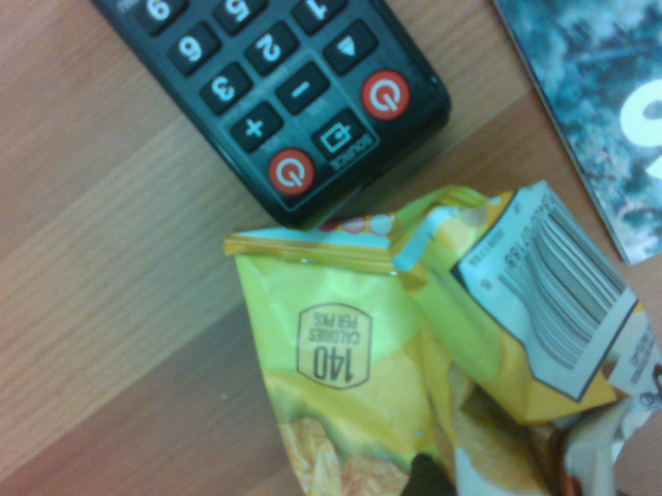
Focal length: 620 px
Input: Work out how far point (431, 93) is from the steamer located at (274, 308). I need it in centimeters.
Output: not in this picture
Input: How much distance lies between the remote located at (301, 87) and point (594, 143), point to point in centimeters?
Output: 5.8 cm
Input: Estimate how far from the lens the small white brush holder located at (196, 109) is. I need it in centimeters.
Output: no small white brush holder visible
